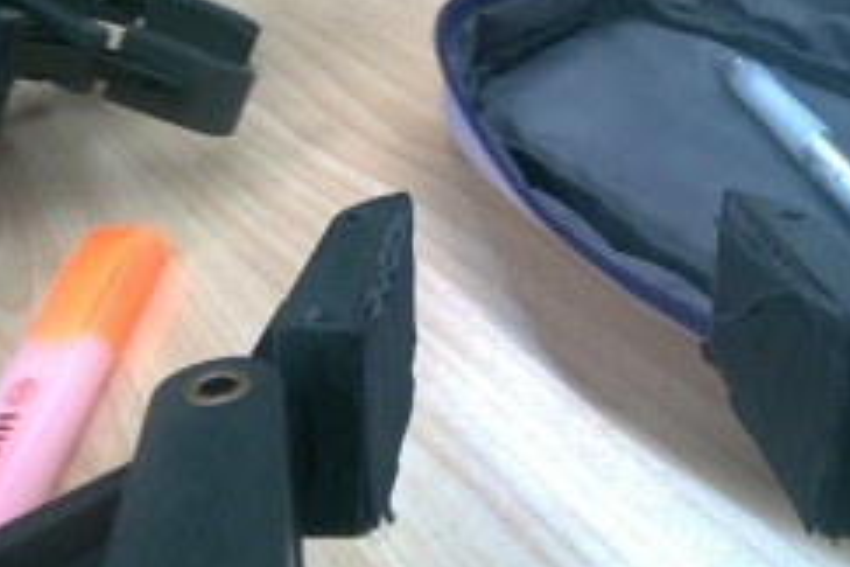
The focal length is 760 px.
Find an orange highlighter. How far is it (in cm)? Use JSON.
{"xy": [5, 463], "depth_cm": 17.3}
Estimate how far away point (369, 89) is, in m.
0.279
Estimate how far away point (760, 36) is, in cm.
24.6
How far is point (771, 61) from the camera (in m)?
0.245
